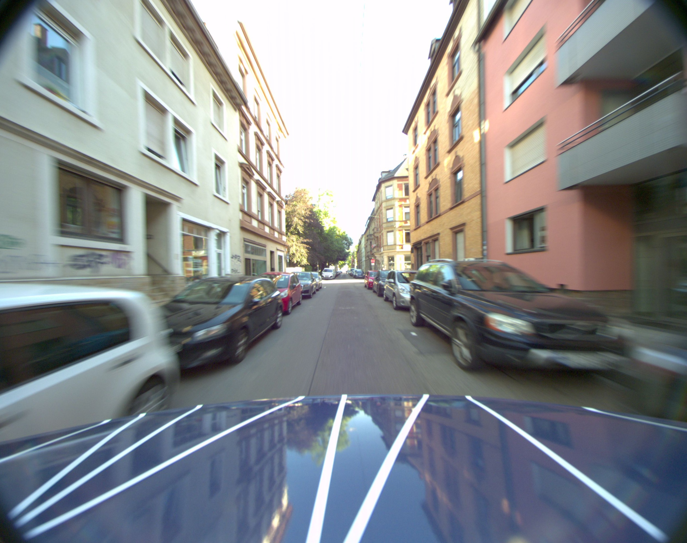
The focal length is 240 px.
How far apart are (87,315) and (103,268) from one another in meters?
5.34

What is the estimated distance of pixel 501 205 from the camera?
949cm

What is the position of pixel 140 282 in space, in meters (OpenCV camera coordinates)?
(-5.68, 0.24, 6.71)

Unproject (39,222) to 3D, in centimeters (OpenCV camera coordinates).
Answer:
(-578, -98, 457)

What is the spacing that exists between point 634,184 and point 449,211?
8513 millimetres

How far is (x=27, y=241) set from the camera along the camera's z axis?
440cm

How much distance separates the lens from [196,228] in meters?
9.72

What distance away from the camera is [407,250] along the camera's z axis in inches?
1402

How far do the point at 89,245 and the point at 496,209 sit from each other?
12.9 m

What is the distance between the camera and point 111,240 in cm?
633

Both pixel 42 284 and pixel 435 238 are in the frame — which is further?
pixel 435 238

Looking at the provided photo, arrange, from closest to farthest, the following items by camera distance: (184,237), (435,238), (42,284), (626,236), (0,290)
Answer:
1. (0,290)
2. (42,284)
3. (626,236)
4. (184,237)
5. (435,238)

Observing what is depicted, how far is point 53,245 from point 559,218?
1216 cm

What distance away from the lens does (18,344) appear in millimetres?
1464

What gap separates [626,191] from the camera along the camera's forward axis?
20.2ft

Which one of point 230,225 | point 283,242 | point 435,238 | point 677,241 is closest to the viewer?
point 677,241

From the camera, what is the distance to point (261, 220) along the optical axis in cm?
1724

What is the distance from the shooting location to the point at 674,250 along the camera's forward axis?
6195 millimetres

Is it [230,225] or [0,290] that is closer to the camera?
[0,290]

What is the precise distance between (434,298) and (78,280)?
7695 millimetres

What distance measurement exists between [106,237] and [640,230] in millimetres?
13780

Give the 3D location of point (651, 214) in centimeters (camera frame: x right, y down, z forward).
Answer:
(770, -150, 607)

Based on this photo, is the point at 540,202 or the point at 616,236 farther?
the point at 540,202
